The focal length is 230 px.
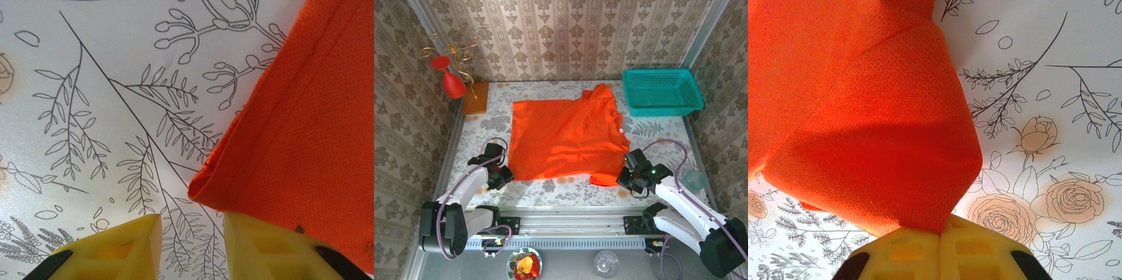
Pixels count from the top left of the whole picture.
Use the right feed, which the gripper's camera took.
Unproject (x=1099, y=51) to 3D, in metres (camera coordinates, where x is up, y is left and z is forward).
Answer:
(0.037, -0.069, 0.096)

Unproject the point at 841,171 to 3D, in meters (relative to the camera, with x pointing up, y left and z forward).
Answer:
(-0.014, 0.044, 0.104)

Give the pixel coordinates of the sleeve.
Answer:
(895, 146)

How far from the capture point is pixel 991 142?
4.81 inches

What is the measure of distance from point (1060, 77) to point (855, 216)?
0.357 feet

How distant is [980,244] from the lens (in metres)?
0.071

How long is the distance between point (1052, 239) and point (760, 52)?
21.0 centimetres

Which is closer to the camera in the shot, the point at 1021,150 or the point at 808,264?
the point at 1021,150

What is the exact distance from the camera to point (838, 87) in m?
0.110

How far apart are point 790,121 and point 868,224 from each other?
101 mm

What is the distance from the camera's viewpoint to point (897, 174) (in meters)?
0.096

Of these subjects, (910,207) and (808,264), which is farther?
(808,264)

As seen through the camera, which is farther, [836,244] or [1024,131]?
[836,244]

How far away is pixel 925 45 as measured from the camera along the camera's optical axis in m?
0.094

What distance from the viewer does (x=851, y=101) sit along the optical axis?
10.7cm

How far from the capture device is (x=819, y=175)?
0.106 meters

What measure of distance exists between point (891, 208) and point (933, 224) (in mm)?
19

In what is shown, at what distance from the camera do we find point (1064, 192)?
0.384 feet
